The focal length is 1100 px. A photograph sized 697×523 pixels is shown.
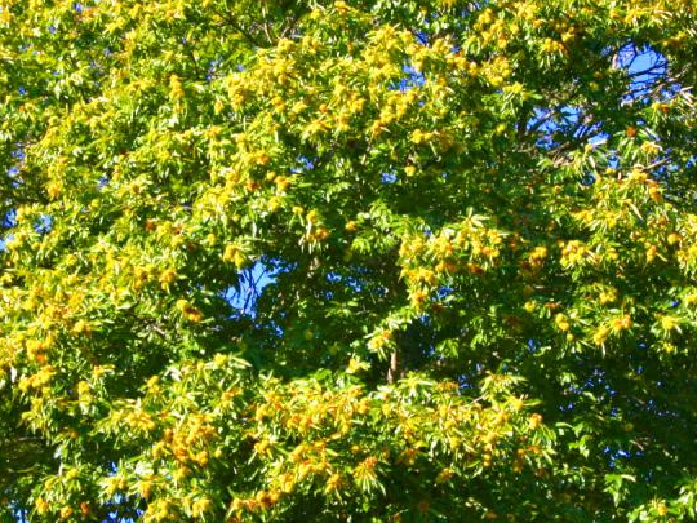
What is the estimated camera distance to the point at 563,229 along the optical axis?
1013cm

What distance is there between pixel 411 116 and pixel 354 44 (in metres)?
1.34

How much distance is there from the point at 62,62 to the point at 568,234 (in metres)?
6.16

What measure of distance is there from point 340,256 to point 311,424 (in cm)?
259

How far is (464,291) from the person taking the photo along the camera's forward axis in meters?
9.96

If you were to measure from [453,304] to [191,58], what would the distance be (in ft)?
13.4

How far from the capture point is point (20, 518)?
993 cm

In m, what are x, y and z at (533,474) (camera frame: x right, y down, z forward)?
(1.60, 1.83, 9.41)

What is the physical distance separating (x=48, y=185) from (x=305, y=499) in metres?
4.17

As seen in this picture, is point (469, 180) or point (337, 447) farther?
point (469, 180)

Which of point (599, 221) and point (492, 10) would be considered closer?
point (599, 221)

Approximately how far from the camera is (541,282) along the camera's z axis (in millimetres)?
10062

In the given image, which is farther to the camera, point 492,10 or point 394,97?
point 492,10

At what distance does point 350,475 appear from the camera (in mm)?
8484

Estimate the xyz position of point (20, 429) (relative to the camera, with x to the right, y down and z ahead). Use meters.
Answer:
(-3.11, 1.59, 10.40)

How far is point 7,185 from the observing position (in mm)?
12035

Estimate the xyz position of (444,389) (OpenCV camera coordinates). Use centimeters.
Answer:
(80, 106, 908)

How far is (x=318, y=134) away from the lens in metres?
9.88

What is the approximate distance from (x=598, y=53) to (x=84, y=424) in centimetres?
645

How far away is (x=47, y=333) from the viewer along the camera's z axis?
9034 mm

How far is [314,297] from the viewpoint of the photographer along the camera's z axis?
10.6 metres
